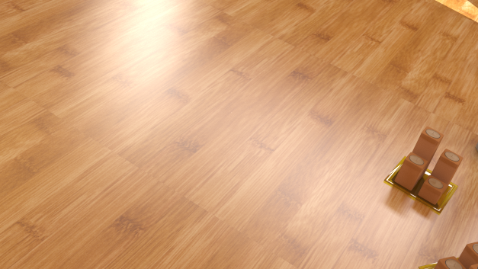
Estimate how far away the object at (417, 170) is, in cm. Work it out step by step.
Opposite edges: (443, 134), (404, 192)
Physical span ~ 16.5 cm
Apparent span = sqrt((443 - 404)**2 + (192 - 134)**2) = 70 px
Focal length ~ 680 px
Distance = focal length * physical span / apparent span = 680 * 16.5 / 70 = 160.3 cm
